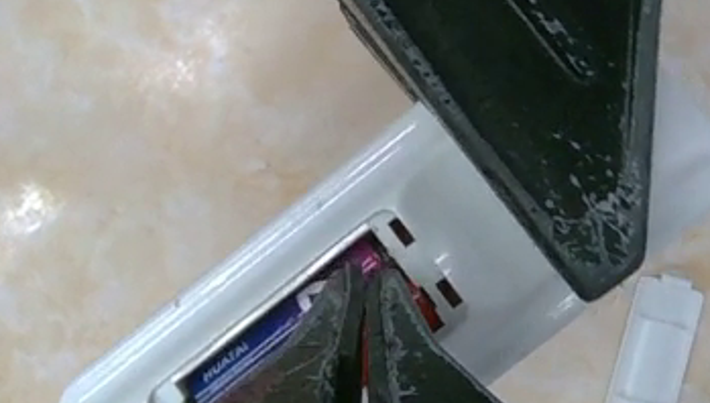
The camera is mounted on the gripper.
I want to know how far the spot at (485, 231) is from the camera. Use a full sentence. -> Seen from the camera, the spot at (485, 231) lies at a depth of 153 mm.
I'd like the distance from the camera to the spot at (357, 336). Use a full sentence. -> Measured from the camera, the spot at (357, 336) is 117 mm away.
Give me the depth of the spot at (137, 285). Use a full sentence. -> From the lens, the spot at (137, 285) is about 361 mm away.
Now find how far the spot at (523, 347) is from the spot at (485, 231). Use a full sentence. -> The vector from the spot at (485, 231) to the spot at (523, 347) has a length of 22 mm.
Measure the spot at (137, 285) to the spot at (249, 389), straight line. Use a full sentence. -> The Euclidean distance from the spot at (137, 285) to the spot at (249, 389) measures 276 mm.
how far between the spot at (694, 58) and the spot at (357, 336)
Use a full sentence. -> In the real scene, the spot at (694, 58) and the spot at (357, 336) are separated by 265 mm, point to point.
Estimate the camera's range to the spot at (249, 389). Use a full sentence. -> The distance from the camera to the spot at (249, 389) is 96 mm.
